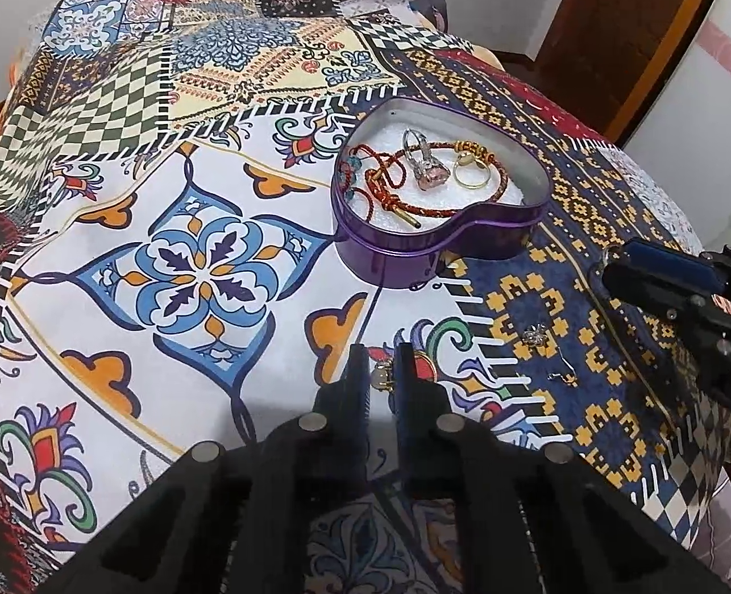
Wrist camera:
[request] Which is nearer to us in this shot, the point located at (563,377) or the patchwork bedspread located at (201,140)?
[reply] The point located at (563,377) sits closer.
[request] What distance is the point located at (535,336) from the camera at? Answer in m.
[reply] 0.139 m.
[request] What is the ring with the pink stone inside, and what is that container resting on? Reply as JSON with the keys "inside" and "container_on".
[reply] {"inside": "purple heart-shaped tin", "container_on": "patterned patchwork cloth"}
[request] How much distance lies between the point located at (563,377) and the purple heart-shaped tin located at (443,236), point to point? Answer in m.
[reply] Just about 0.080 m.
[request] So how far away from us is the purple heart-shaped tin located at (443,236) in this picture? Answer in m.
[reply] I'd say 0.127 m.
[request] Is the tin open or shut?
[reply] The tin is open.
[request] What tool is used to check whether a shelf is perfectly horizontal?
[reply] A spirit level
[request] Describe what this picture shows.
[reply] A black gripper reaches over a colourful patterned cloth, where an open purple heart-shaped tin holds rings and red cord jewellery and a few small pieces of jewellery lie outside it.
